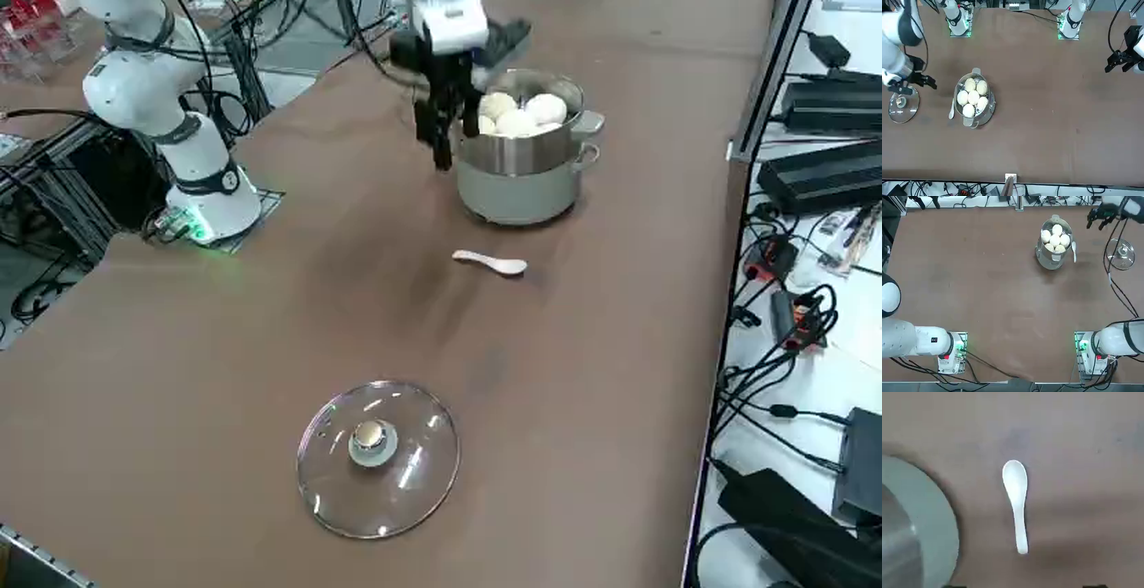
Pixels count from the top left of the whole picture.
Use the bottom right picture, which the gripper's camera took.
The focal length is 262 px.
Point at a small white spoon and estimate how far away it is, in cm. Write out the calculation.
Location: (1016, 503)
Opposite edges: (1011, 460), (1027, 539)
Span in the image = √((1027 - 1011)² + (539 - 460)²) = 81 px
Actual span ≈ 12.4 cm
Distance from the camera = focal length · actual span / span in the image = 262 · 12.4 / 81 = 40.1 cm
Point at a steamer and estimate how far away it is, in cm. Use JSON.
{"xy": [926, 520], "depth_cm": 30.9}
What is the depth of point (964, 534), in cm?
41.2
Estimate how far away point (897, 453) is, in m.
0.394
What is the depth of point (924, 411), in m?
0.385
